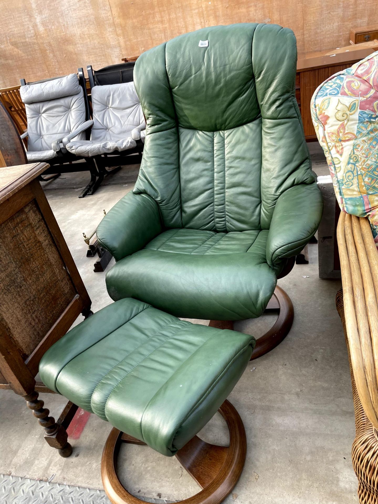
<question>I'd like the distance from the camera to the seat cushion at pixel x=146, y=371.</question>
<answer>1.19 m.</answer>
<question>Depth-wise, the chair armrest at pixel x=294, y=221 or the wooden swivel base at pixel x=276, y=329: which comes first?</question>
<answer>The chair armrest.</answer>
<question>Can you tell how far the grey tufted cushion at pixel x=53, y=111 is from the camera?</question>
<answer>3.23 m.</answer>
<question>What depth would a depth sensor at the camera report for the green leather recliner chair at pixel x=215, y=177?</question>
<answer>1.69 m.</answer>
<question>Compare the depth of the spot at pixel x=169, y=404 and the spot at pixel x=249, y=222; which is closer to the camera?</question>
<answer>The spot at pixel x=169, y=404.</answer>
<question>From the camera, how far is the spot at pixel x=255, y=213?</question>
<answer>1.65 m.</answer>
